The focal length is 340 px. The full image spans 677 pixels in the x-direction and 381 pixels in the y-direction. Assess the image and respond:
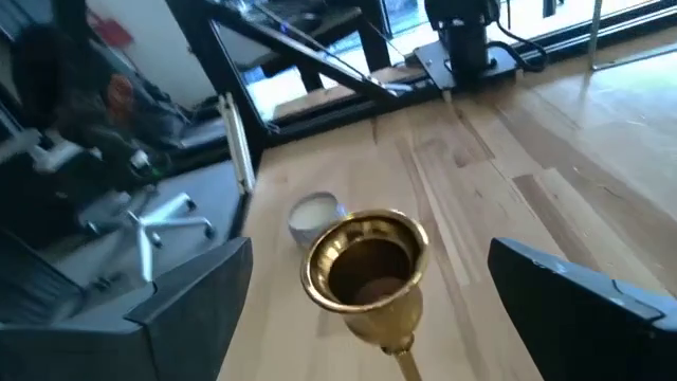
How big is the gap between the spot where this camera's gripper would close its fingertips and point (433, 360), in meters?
0.182

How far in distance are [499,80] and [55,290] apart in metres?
2.279

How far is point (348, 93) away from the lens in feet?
2.154

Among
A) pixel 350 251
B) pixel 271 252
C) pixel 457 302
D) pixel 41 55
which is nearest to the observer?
pixel 350 251

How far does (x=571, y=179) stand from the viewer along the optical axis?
336mm

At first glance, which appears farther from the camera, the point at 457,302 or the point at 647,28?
the point at 647,28

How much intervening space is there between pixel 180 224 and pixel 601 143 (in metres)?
1.989

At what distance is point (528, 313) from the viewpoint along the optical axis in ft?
0.289

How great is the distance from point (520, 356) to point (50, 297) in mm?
2288

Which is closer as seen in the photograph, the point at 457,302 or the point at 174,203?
the point at 457,302

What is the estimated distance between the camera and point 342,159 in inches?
19.31

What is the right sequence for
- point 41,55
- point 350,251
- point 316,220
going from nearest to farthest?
point 350,251 → point 316,220 → point 41,55

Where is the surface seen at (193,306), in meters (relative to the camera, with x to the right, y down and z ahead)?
(-0.032, 0.024, 0.071)

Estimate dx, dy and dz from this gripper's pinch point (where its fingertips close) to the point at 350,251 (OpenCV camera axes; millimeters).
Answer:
(-9, -2, -13)

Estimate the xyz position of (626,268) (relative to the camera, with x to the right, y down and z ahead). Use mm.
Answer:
(211, 58, 255)

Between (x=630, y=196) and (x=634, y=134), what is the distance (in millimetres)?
97

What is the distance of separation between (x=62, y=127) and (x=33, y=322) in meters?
1.738

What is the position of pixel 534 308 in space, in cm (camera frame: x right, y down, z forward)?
(4.8, 3.0, 8.6)

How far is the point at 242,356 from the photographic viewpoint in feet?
0.974

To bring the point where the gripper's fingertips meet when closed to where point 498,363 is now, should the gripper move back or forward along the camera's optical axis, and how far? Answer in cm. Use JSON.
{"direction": "forward", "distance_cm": 12.4}

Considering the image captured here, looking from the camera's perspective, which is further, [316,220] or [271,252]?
[271,252]

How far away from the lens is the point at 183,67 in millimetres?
3306

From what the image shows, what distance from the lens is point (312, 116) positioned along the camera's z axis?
1.999 ft

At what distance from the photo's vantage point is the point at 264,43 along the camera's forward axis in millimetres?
480

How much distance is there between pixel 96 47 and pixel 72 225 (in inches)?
30.97

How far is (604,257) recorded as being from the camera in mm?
266

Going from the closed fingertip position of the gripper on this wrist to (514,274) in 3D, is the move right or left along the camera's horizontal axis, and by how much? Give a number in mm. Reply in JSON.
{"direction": "right", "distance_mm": 36}
